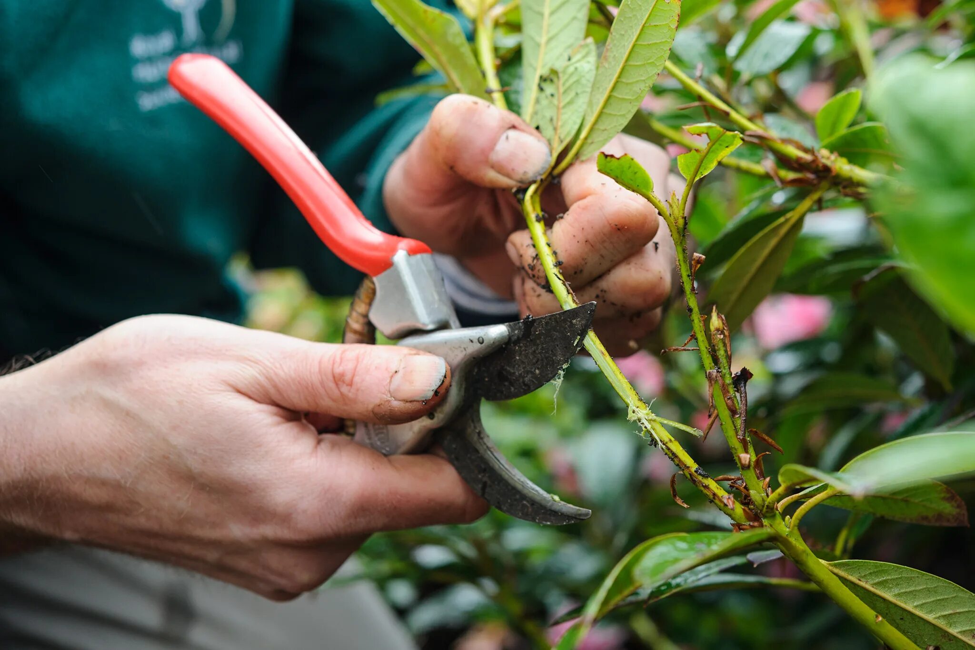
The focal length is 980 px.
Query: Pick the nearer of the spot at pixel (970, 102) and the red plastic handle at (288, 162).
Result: the spot at pixel (970, 102)
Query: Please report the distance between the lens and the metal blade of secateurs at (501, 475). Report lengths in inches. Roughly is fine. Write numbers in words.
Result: thirteen inches
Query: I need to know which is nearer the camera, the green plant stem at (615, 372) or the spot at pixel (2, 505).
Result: the green plant stem at (615, 372)
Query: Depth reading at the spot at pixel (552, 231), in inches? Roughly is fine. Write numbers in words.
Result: thirteen inches
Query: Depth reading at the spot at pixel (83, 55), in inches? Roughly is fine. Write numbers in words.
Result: nineteen inches
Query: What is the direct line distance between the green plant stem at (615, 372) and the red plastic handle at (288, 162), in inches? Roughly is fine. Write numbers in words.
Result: six inches
